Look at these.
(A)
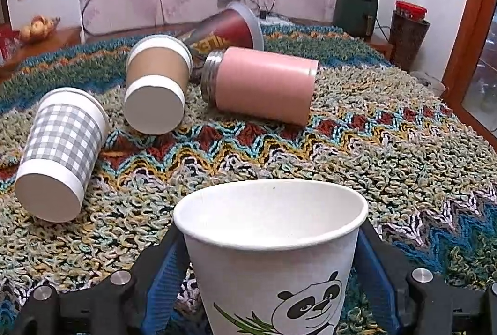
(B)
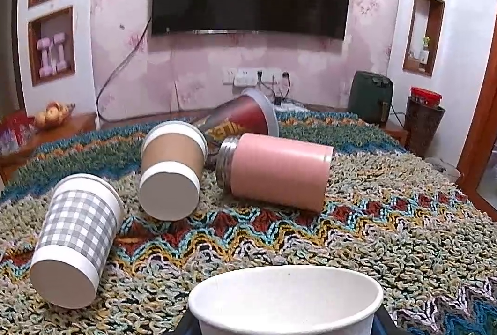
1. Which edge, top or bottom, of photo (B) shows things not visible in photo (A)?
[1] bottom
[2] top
2
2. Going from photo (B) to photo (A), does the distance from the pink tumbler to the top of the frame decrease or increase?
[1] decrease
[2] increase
1
